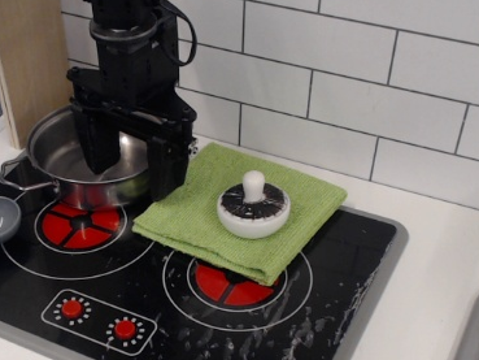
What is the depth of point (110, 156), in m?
0.549
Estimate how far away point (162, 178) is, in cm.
49.8
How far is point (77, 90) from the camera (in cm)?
52.1
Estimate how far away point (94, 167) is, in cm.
53.9
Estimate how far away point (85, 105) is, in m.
0.513
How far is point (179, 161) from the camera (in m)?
0.514
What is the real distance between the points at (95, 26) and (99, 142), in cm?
9.2
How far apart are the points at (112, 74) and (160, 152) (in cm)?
5.5
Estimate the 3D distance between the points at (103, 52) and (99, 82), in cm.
3.4
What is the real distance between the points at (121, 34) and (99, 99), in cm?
7.6
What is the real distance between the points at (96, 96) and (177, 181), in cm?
7.6
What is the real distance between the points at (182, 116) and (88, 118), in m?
0.076
